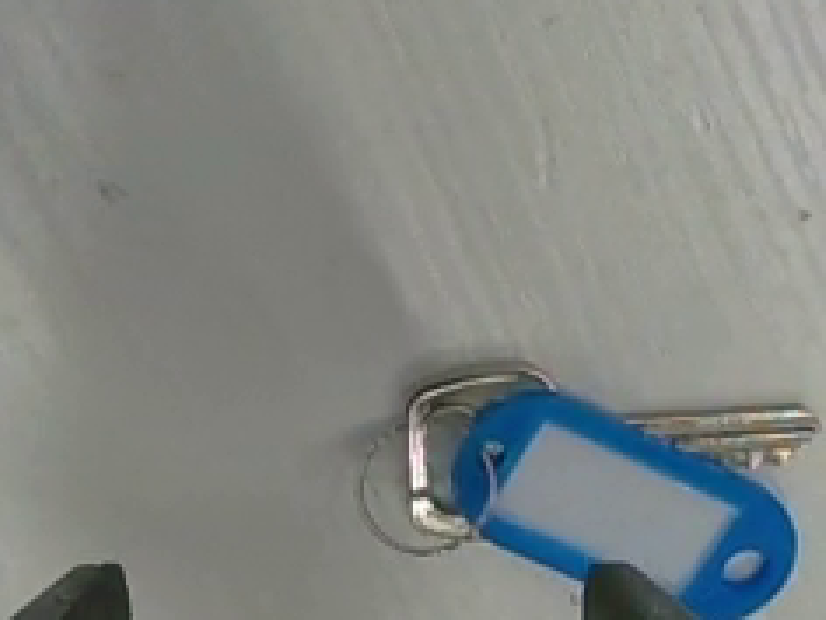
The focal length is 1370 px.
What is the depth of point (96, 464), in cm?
17.4
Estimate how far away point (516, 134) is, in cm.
16.0
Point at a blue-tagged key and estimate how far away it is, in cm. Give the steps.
Location: (565, 485)
Edges: (466, 441), (787, 581)
Apparent size = √((787 − 466)² + (581 − 441)²) = 350 px
Real size ≈ 4.8 cm
Distance from the camera = focal length × real size / apparent size = 1370 × 4.8 / 350 = 18.8 cm
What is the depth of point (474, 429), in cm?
17.2
